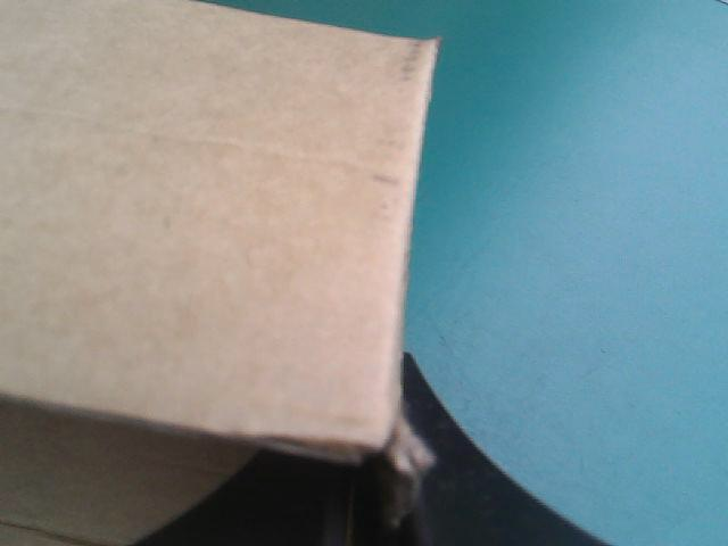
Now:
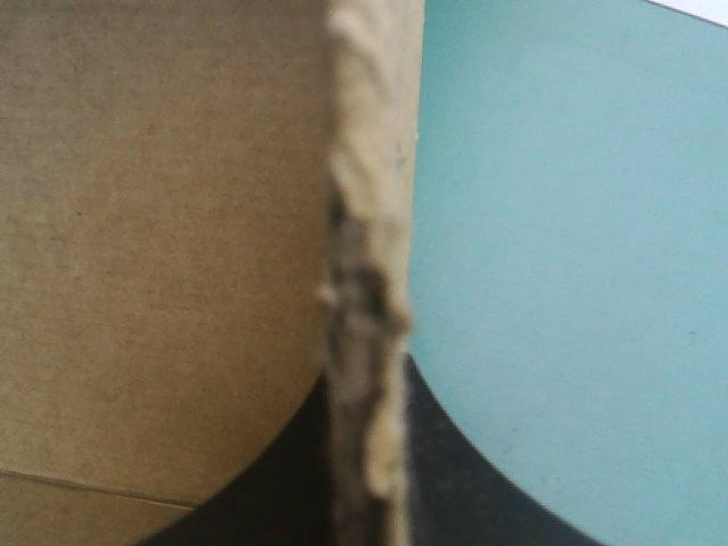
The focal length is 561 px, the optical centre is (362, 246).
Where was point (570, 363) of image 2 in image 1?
[642, 269]
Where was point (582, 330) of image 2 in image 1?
[657, 241]
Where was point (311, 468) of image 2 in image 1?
on the gripper
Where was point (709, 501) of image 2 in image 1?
out of view
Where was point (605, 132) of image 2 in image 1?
[686, 78]
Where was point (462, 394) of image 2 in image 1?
[520, 280]
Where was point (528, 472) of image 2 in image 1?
[588, 367]
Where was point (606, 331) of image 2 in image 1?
[683, 246]
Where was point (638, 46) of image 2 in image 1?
[718, 19]
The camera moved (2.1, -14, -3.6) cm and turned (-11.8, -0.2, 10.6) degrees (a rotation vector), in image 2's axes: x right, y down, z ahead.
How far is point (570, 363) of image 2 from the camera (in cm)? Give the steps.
Match in image 1: (642, 269)
Lens distortion: small
Without the rotation = (642, 269) rotated by (11.8, 0.2, -10.6) degrees = (639, 99)
Shift in y = 99 - 363 = -264 px
Pixels from centre = 99 - 246 = -147 px
Depth = (focal length · move down - pixels from centre · move ahead) / shift = (561 · (-14) - (-147) · (-3.6)) / (-264) = (-7854 - 529.2) / (-264) = -8383.2 / (-264) = 31.8 cm
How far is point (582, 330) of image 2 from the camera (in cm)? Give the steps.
Match in image 1: (657, 241)
Lens distortion: small
Without the rotation = (657, 241) rotated by (11.8, 0.2, -10.6) degrees = (652, 67)
Shift in y = 67 - 330 = -263 px
Pixels from centre = 67 - 246 = -179 px
Depth = (focal length · move down - pixels from centre · move ahead) / shift = (561 · (-14) - (-179) · (-3.6)) / (-263) = (-7854 - 644.4) / (-263) = -8498.4 / (-263) = 32.3 cm
